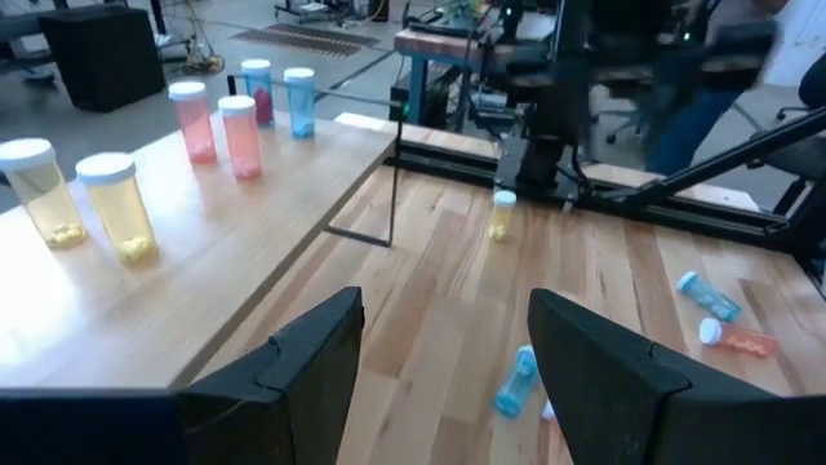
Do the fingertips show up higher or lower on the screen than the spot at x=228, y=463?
Higher
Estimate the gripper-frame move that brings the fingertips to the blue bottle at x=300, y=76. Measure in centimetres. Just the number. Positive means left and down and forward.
[11.5, -6.2, 30.5]
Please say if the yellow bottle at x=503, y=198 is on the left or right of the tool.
right
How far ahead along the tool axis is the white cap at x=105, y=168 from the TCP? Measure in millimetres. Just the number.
124
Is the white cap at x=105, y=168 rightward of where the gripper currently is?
No
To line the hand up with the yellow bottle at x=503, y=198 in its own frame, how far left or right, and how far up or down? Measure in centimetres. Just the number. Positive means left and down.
[-9.8, 7.8]
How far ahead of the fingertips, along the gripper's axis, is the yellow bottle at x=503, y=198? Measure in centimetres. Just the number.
40.8
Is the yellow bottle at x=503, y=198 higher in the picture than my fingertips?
Yes
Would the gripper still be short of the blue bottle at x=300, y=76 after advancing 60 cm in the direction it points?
No
